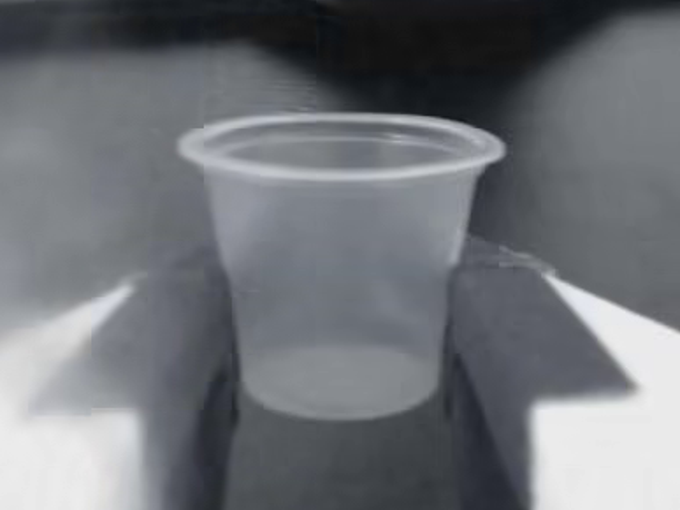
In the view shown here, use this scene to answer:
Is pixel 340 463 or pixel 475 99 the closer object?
pixel 340 463

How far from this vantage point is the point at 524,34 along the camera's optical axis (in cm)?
52.5

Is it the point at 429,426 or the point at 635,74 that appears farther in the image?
the point at 635,74

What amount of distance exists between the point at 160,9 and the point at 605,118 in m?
0.247

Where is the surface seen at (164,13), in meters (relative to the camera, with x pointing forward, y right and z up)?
(0.582, -0.092, 0.126)

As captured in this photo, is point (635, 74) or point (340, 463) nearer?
point (340, 463)

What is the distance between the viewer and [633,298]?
0.380 meters

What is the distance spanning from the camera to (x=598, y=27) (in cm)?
52.3

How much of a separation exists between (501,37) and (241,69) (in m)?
0.124

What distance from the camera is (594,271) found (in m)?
0.392

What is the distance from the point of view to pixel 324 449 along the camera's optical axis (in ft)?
1.142

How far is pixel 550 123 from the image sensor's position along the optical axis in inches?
18.31

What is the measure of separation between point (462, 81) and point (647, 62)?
0.082 metres

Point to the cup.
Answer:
(343,248)

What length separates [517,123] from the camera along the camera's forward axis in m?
0.468

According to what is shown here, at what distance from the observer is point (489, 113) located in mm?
477

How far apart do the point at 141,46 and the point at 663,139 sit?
26.2cm

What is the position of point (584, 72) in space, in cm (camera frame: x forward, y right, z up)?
(49.2, 10.8, 8.1)
